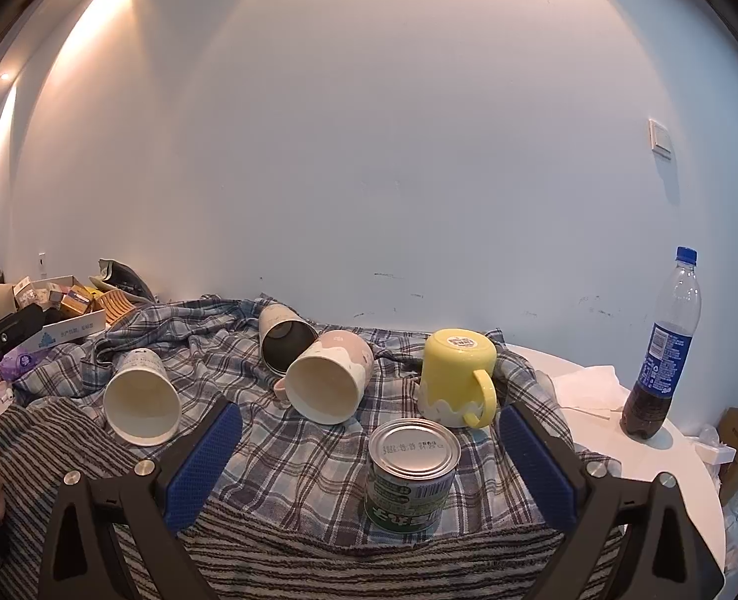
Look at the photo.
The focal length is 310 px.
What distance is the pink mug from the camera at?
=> Maybe 30 cm.
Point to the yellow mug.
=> (457, 378)
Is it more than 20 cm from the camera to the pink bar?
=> I can't tell, because I don't see any pink bar.
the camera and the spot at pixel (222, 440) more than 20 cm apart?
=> no
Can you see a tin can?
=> yes
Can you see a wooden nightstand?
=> no
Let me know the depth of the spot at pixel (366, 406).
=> It's about 35 cm away.
